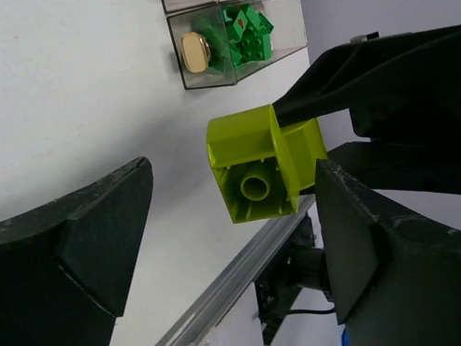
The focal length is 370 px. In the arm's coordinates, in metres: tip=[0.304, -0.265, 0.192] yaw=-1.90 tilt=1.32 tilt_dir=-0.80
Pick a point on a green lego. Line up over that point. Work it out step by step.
Green lego: pixel (262, 161)
Going straight down, the gripper lands at: (0, 172)
Error right in the picture ≈ 0.017 m
Error up in the picture ≈ 0.003 m
Picture right, in the arm's axes = (cos(yaw), sin(yaw)) = (cos(-1.90), sin(-1.90)) = (-0.323, -0.946)
Picture up, in the arm's axes = (-sin(yaw), cos(yaw)) = (0.946, -0.323)
Move = error right * picture right + error up * picture up = 0.017 * (-0.323, -0.946) + 0.003 * (0.946, -0.323) = (-0.003, -0.017) m
Goal = tip + move = (0.304, -0.265) + (-0.003, -0.017) = (0.301, -0.282) m
Length of the move = sqrt((-0.003)^2 + (-0.017)^2) = 0.017 m
Lined up before moving (within 0.02 m)? 0.017 < 0.02, so yes
